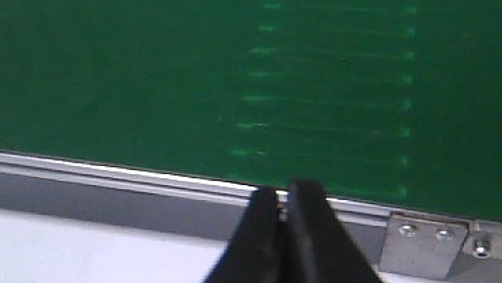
**Question:** Give me the range from the camera to the metal bracket near (421, 246).
**Answer:** 30.2 centimeters

**Question:** Should you shift left or right to be lined up with the metal bracket near (421, 246)?
**Answer:** right

**Question:** in gripper frame, up/down to the metal bracket near (421, 246)?
**Answer:** down 11.7 centimeters

